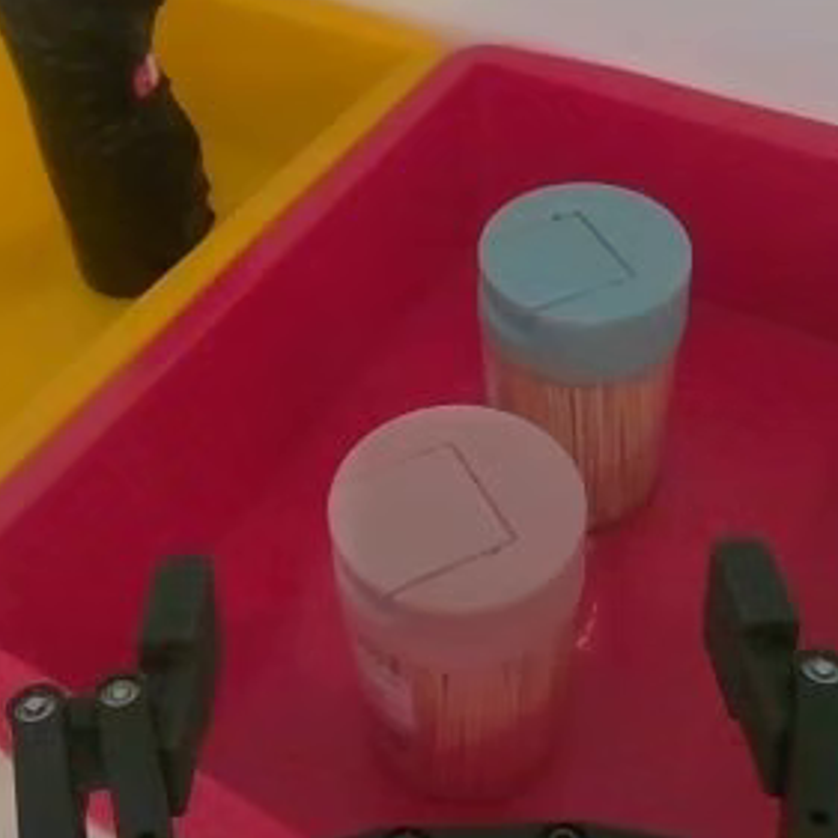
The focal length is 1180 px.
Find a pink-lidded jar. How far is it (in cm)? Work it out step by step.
Position in the image: (454, 508)
Edges: (344, 602), (577, 602)
Apparent size = 577 - 344 = 233 px
Physical size ≈ 4.6 cm
Depth = focal length × physical size / apparent size = 1180 × 4.6 / 233 = 23.3 cm
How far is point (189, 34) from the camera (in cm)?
43.9
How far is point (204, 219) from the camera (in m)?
0.396
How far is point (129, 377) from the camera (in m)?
0.282
